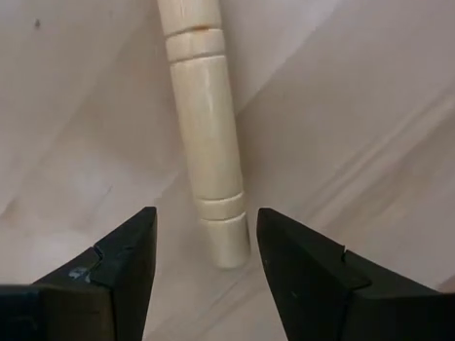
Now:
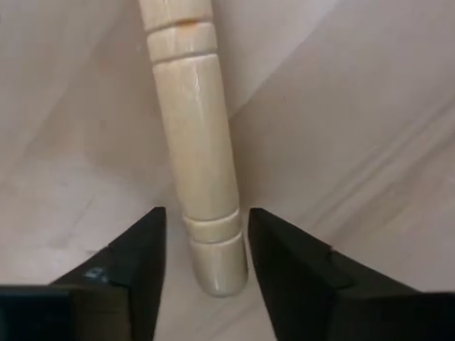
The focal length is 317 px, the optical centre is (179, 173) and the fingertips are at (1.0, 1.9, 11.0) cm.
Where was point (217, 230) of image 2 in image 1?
[224, 209]
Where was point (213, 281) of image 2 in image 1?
[220, 255]
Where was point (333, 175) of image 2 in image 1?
[329, 167]
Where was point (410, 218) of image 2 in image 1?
[402, 209]
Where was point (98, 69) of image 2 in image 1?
[121, 70]
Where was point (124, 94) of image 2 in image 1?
[141, 92]
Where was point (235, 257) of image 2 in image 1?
[239, 234]
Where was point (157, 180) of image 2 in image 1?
[167, 171]
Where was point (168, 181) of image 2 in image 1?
[177, 171]
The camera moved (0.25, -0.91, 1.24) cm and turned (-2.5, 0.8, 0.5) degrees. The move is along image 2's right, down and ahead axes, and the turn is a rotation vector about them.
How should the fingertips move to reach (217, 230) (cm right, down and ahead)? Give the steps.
Same point in image 1: (224, 209)
Lens distortion: small
Without the rotation = (224, 209) rotated by (2.5, -0.8, -0.5) degrees = (220, 195)
Disparity in y = 195 - 230 = -35 px
Pixels from centre = 195 - 173 = 22 px
Depth = (focal length · move down - pixels from centre · move ahead) / disparity = (317 · (-0.91) - 22 · 1.24) / (-35) = (-288.47 - 27.28) / (-35) = -315.75 / (-35) = 9.0 cm
Right of the camera = (x - centre x) · depth / focal length = (217 - 179) · 9.0 / 317 = 1.1 cm
Down from the camera = (y - centre y) · depth / focal length = (230 - 173) · 9.0 / 317 = 1.6 cm
From the fingertips = (right, down, depth) - fingertips = (1.1, 1.6, 9.0) - (1.0, 1.9, 11.0) = (0.1, -0.3, -2.0) cm
Is that point where the fingertips would close? yes
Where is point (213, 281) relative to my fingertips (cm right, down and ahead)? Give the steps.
Same point in image 1: (220, 255)
Lens distortion: small
Without the rotation = (220, 255) rotated by (2.5, -0.8, -0.5) degrees = (216, 240)
Disparity in y = 240 - 281 = -41 px
Pixels from centre = 240 - 173 = 67 px
Depth = (focal length · move down - pixels from centre · move ahead) / disparity = (317 · (-0.91) - 67 · 1.24) / (-41) = (-288.47 - 83.08) / (-41) = -371.55 / (-41) = 9.1 cm
Right of the camera = (x - centre x) · depth / focal length = (213 - 179) · 9.1 / 317 = 1.0 cm
Down from the camera = (y - centre y) · depth / focal length = (281 - 173) · 9.1 / 317 = 3.1 cm
From the fingertips = (right, down, depth) - fingertips = (1.0, 3.1, 9.1) - (1.0, 1.9, 11.0) = (0.0, 1.2, -1.9) cm
Is that point where the fingertips would close? yes
